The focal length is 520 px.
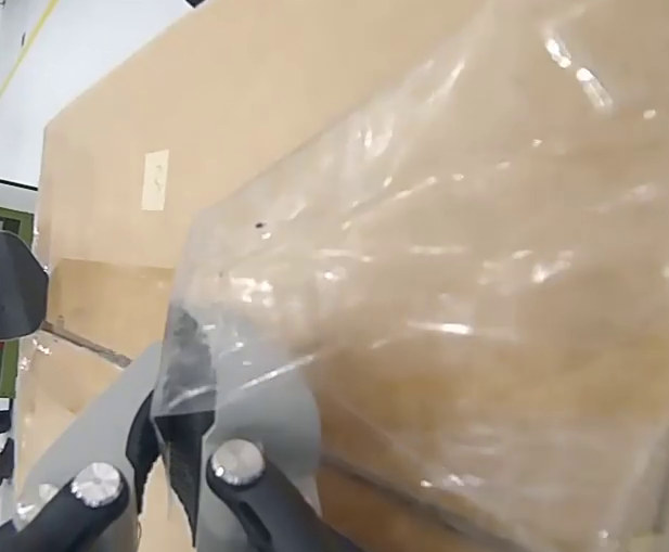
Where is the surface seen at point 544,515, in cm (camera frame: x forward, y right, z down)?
(8.2, 3.1, 3.6)

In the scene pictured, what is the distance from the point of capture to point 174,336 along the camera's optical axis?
10.4 cm

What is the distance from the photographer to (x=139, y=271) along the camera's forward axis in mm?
186

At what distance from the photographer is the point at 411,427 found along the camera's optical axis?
0.101 metres

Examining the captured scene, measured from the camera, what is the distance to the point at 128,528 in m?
0.073

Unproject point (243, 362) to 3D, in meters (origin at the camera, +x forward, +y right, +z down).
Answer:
(0.099, -0.018, 0.017)

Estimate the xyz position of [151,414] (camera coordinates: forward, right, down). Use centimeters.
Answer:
(9.4, -3.5, 2.7)

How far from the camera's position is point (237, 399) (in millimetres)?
95

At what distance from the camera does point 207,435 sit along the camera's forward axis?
90mm

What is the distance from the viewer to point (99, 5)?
8.958 ft

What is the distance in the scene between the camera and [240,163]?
150 mm

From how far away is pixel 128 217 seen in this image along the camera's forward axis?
0.195 metres
